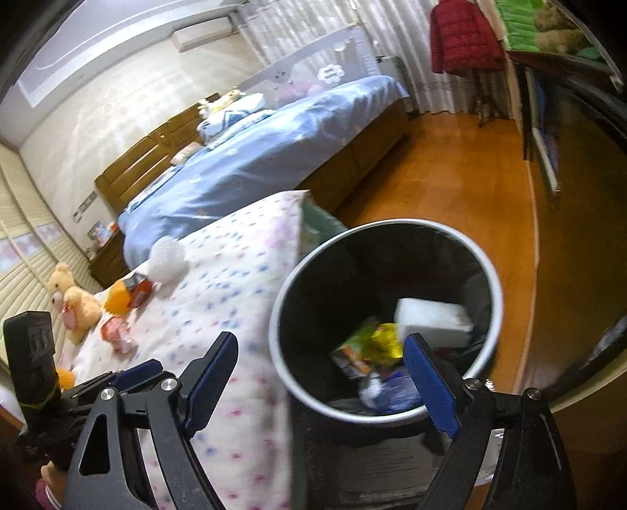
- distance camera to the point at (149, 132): 70.6 in
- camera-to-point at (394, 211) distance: 39.2 in
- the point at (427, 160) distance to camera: 47.2 in
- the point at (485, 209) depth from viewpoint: 31.4 in
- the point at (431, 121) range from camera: 64.3 in
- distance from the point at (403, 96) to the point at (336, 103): 28.9 in
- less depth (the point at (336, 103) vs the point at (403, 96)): The point at (336, 103)
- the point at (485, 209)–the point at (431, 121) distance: 53.5 in
